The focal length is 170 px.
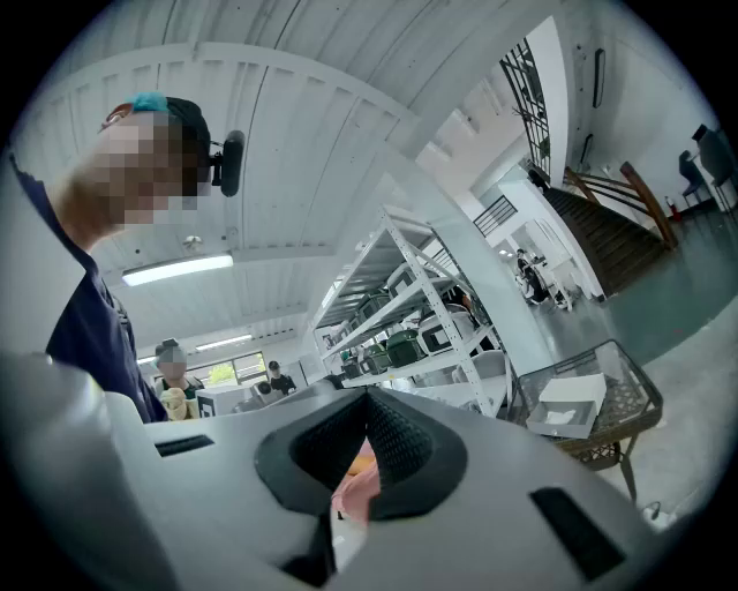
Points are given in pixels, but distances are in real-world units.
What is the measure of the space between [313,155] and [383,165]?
680 mm

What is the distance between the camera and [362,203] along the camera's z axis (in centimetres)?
182.6

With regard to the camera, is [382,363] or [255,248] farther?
[255,248]

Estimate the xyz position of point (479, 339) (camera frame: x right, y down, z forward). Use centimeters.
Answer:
(62.4, 24.1, 88.6)

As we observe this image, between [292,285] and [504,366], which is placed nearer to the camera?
[504,366]

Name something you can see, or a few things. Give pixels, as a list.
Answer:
- box (573, 408)

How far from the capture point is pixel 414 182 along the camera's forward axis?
4.119 feet

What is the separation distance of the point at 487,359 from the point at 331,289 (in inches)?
95.35

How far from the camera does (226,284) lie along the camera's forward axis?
208.5cm

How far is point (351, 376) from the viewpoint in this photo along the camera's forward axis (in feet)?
6.529

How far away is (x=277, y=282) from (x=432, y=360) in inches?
103.16

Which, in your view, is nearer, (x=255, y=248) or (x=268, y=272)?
(x=255, y=248)

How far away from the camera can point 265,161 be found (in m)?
1.103

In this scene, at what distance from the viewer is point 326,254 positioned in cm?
244.1

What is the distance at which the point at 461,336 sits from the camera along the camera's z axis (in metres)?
0.929

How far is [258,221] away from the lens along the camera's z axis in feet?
5.191

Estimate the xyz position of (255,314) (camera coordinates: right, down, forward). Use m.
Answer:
(-2.310, 0.338, 3.144)

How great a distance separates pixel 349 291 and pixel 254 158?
1.447 m
